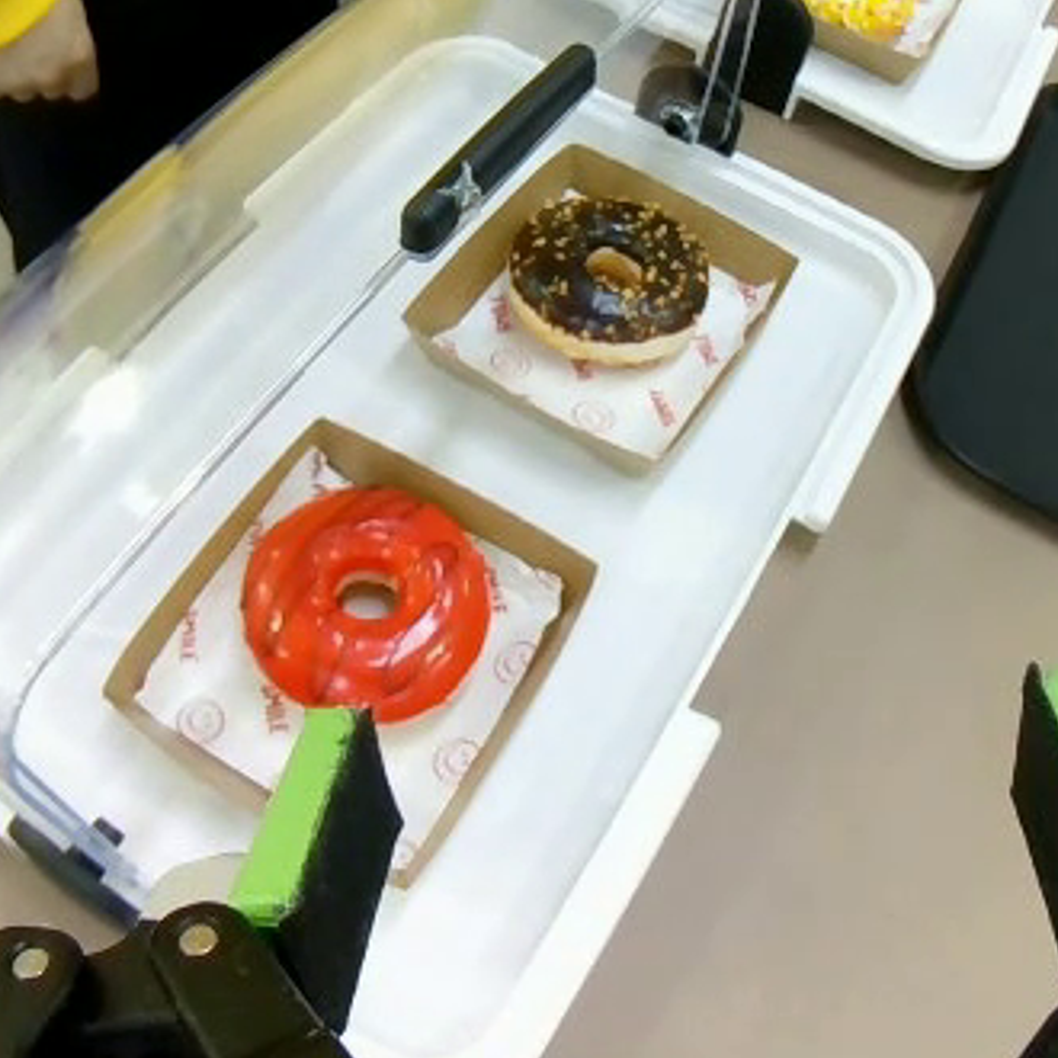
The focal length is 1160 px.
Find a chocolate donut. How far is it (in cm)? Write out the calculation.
Position in the image: (607, 277)
Edge pixels: (511, 273), (706, 288)
Span in the image = sqrt((706 - 511)^2 + (288 - 273)^2) = 196 px
True span: about 8.9 cm
Depth = focal length * true span / span in the image = 1160 * 8.9 / 196 = 52.7 cm
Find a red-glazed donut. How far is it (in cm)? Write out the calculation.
Position in the image: (395, 662)
Edge pixels: (249, 573), (485, 630)
Span in the image = sqrt((485 - 249)^2 + (630 - 573)^2) = 243 px
True span: about 8.9 cm
Depth = focal length * true span / span in the image = 1160 * 8.9 / 243 = 42.5 cm
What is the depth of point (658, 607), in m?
0.46
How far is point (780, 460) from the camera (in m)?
0.51
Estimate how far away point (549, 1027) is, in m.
0.34
